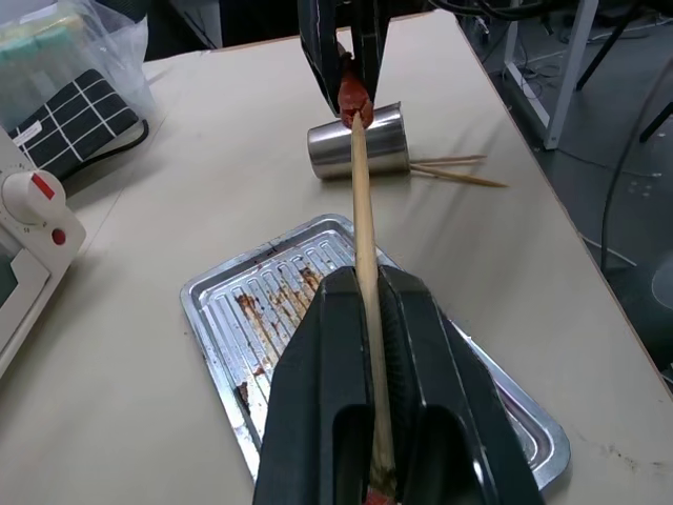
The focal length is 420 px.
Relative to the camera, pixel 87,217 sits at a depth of 40.4 centimeters.
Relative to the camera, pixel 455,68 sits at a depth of 49.3 centimeters.
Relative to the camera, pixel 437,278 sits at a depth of 27.6 centimeters.
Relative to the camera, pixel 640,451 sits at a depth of 18.3 centimeters.
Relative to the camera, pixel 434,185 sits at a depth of 34.6 centimeters.
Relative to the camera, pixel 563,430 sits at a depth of 18.5 centimeters.
